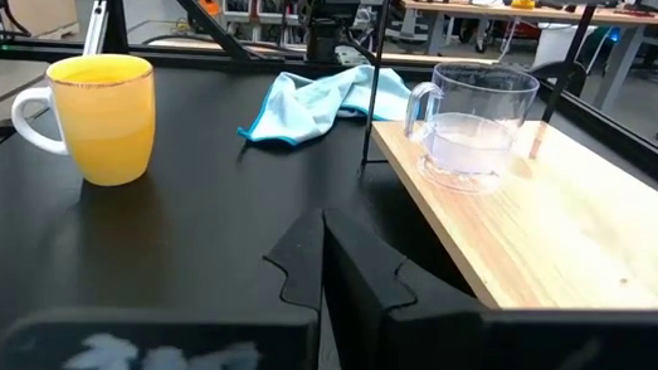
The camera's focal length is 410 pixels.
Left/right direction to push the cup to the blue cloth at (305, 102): right.
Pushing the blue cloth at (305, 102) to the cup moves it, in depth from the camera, closer
